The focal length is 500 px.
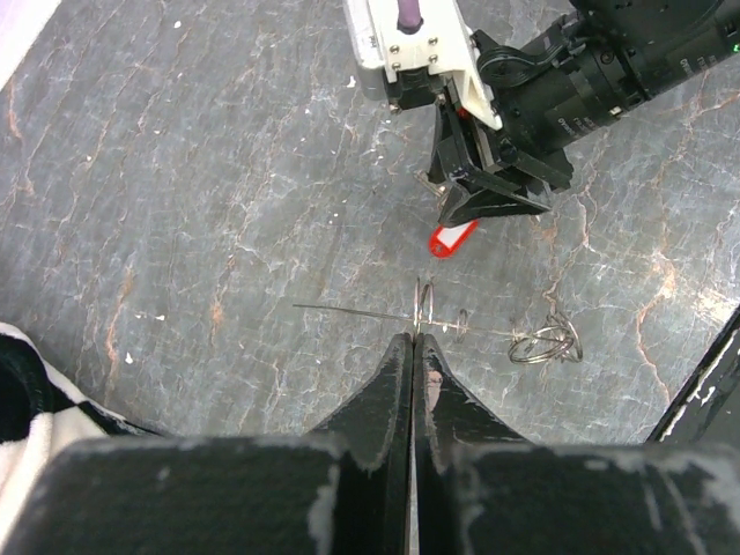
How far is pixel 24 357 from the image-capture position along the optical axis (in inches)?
17.21

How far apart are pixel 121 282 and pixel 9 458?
170 mm

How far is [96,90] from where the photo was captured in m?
0.53

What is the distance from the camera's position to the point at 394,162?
413 mm

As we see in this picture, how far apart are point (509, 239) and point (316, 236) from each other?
0.523 feet

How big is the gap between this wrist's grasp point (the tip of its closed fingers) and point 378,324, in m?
0.25

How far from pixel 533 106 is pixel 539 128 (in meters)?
0.01

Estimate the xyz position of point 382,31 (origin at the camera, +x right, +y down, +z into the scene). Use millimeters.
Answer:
(5, -97, 198)

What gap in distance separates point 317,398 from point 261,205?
17.3 centimetres

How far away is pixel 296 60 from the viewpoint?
45.8cm

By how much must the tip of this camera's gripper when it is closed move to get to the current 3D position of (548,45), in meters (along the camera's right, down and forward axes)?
(0.073, -0.132, 0.086)

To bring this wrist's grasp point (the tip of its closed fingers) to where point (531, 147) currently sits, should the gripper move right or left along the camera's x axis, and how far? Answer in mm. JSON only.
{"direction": "right", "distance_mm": 70}

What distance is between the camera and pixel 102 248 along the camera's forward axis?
0.50 metres

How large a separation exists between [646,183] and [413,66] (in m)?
0.23

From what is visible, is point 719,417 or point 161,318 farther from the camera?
point 161,318

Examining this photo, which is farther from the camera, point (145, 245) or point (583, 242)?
point (145, 245)

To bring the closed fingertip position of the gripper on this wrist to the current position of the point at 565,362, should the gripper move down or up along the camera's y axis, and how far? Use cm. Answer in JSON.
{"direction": "down", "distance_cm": 4.2}

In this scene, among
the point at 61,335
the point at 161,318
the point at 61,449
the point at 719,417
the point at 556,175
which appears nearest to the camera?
the point at 556,175

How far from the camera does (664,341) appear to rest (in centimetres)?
32.8

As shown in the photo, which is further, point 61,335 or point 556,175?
point 61,335

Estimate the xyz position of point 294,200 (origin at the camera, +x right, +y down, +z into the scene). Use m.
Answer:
(-0.064, -0.066, 0.437)

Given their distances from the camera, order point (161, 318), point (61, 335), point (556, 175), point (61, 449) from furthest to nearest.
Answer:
point (61, 335)
point (161, 318)
point (61, 449)
point (556, 175)

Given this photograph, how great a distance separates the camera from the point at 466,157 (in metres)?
0.24

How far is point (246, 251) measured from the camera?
17.52 inches

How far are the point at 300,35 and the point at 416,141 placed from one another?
0.515 feet

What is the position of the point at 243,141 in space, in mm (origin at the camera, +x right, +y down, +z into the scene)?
(-112, -122, 463)

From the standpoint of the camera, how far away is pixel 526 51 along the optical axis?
0.25 meters
